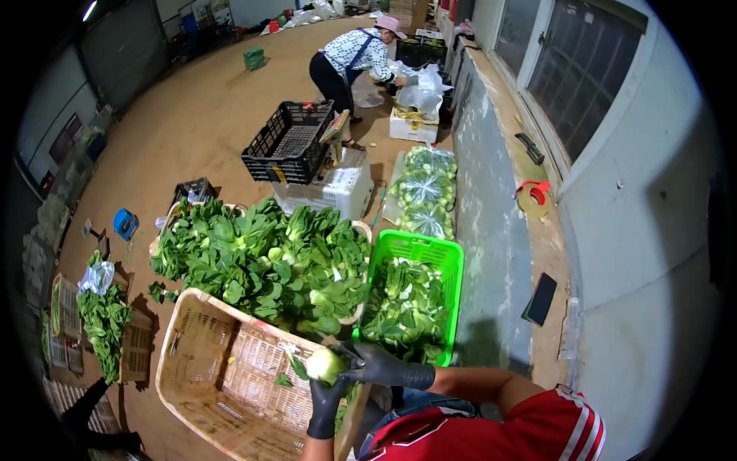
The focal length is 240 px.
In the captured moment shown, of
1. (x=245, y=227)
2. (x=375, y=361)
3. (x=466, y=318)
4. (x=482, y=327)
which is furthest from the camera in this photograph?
(x=466, y=318)

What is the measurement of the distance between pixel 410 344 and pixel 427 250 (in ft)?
1.78

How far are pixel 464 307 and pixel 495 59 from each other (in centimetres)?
197.6

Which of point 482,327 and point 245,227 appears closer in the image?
point 482,327

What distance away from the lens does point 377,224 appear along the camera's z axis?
1.67 m

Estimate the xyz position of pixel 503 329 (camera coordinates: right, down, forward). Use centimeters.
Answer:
(49.3, 35.5, 68.8)

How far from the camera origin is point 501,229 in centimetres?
89.6

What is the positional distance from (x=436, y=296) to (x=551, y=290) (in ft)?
2.37

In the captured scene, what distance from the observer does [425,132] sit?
2.00 metres

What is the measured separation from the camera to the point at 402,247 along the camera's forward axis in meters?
1.37

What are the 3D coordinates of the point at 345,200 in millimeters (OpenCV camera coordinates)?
(-127, -183, 1442)

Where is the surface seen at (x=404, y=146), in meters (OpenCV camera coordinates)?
(0.356, -0.781, 2.086)

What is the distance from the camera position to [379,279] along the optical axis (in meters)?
1.30

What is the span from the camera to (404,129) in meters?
2.03

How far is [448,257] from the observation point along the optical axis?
127.7 cm

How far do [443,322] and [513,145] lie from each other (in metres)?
0.95

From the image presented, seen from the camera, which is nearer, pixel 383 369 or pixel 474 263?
pixel 383 369

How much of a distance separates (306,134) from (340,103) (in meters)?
0.44

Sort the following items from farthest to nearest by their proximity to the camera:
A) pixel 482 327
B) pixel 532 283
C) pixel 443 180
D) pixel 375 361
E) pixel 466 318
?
pixel 443 180, pixel 466 318, pixel 482 327, pixel 532 283, pixel 375 361

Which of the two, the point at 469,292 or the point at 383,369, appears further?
the point at 469,292

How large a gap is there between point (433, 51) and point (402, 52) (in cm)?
62.4

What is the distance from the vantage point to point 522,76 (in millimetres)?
1044

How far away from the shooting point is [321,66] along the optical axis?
5.293ft
